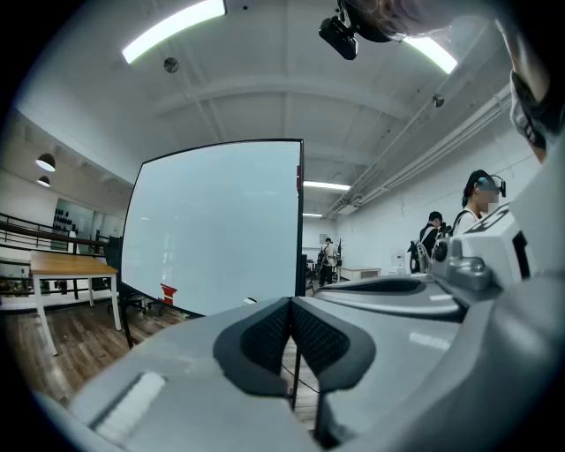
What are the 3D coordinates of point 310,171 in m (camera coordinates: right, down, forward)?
(0.753, -1.603, 3.652)

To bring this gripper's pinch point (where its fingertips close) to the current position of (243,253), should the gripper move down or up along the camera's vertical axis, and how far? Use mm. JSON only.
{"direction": "down", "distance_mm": 60}

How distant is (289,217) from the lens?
55.6 cm

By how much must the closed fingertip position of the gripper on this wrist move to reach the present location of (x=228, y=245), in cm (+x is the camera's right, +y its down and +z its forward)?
(-25.2, 2.9, 44.1)

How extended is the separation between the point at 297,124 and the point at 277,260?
2859mm

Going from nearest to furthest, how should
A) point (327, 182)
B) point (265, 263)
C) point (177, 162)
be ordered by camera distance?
point (265, 263), point (177, 162), point (327, 182)

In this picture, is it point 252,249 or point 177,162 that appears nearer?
point 252,249

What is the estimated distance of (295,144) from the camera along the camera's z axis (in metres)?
0.62

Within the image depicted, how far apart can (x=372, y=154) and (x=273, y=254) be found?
3.74 metres

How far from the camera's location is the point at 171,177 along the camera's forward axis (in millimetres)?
636

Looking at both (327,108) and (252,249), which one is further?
(327,108)

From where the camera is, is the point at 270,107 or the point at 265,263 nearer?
the point at 265,263

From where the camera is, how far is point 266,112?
206.5 cm

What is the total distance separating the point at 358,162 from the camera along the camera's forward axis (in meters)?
3.12

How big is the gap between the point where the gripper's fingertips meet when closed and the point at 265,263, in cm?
43.9

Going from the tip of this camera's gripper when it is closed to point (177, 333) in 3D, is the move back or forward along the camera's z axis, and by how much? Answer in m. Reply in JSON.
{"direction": "back", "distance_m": 0.067}

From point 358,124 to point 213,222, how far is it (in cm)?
320.2

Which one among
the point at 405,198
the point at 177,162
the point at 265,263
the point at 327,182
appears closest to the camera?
the point at 265,263

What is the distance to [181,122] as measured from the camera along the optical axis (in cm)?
197.2

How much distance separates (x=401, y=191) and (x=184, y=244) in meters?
4.75

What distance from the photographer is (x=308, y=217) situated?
5.36 m

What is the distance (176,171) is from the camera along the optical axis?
2.104 feet

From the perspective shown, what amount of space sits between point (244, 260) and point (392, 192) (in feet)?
15.43

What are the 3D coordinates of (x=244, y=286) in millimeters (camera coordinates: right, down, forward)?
(-168, 250, 518)

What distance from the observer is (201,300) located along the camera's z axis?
1.683 feet

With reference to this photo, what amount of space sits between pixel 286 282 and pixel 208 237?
399 millimetres

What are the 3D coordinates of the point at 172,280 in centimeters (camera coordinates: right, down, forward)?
(-56.9, 27.3, 53.5)
